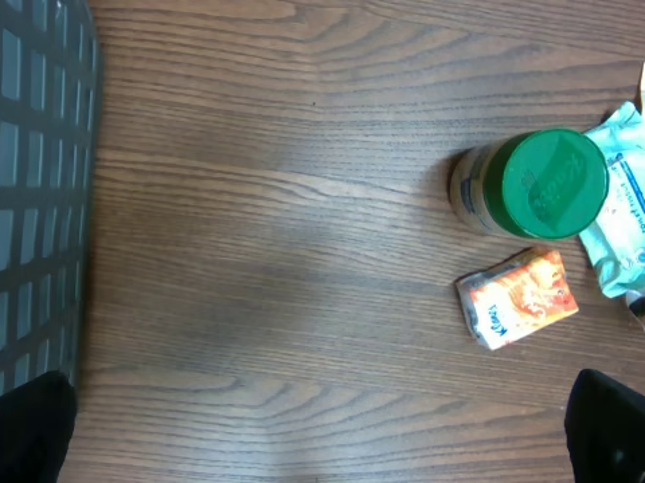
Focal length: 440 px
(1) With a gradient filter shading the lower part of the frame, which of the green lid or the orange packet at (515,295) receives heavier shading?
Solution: the orange packet
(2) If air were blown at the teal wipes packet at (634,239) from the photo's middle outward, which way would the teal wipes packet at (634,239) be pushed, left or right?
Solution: right
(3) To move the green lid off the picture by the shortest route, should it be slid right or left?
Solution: right
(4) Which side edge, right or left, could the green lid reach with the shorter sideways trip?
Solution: right
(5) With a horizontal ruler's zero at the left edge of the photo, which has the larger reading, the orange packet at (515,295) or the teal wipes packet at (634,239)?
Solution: the teal wipes packet
